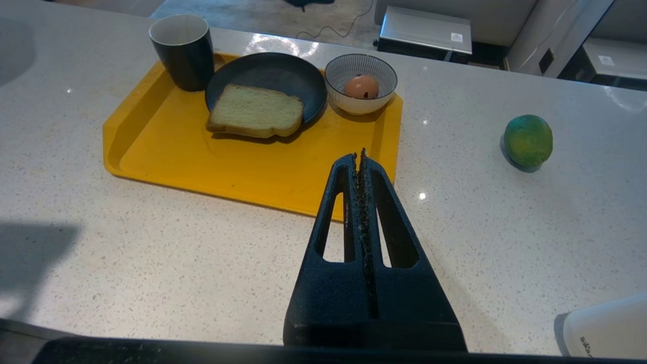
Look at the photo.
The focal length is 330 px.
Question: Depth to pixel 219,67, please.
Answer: About 598mm.

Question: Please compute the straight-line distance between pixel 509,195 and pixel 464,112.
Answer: About 172mm.

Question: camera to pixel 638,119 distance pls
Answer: About 561mm.

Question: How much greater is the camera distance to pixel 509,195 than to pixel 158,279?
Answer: About 88mm.

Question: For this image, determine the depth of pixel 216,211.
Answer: About 429mm.

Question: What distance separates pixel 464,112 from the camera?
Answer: About 559mm.

